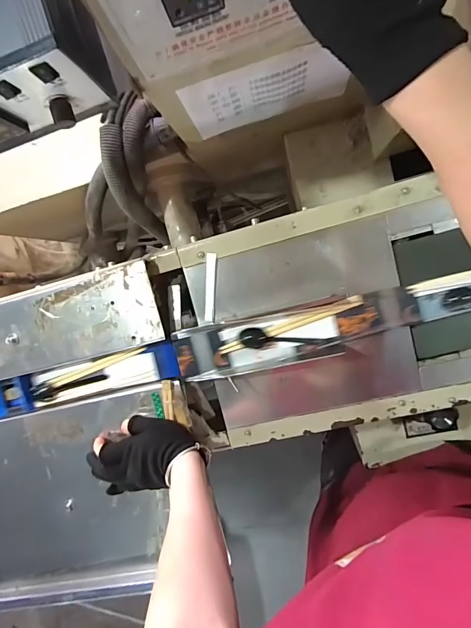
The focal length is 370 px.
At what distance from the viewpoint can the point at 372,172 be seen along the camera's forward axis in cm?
63.2

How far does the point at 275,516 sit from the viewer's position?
148.8 centimetres

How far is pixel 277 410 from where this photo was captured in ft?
2.449

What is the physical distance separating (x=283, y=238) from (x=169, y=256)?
0.155m

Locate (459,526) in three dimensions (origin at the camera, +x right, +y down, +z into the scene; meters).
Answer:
(0.132, 0.126, 0.221)

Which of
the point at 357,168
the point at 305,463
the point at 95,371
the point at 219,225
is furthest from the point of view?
the point at 305,463

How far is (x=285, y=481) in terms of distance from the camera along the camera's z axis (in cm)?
151.0

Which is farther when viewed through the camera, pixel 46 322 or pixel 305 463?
pixel 305 463

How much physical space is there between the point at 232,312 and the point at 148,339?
0.120 m

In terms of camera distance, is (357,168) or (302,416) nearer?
(302,416)

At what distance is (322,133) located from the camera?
1.998ft

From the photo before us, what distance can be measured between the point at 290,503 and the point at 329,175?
51.58 inches

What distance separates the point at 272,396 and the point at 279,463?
2.982 feet

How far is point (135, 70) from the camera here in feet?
1.208

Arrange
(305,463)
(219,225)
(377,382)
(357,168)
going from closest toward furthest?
1. (377,382)
2. (357,168)
3. (219,225)
4. (305,463)

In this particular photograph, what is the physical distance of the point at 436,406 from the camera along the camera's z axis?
19.10 inches

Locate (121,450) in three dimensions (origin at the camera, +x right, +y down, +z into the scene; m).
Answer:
(-0.151, 0.181, 0.496)

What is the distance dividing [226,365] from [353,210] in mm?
261

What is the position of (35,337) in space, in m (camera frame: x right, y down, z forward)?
(-0.284, 0.033, 0.530)

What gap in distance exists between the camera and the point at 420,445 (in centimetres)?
63.5

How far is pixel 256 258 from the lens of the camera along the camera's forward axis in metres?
0.497

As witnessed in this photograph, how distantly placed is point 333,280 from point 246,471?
1.263 m
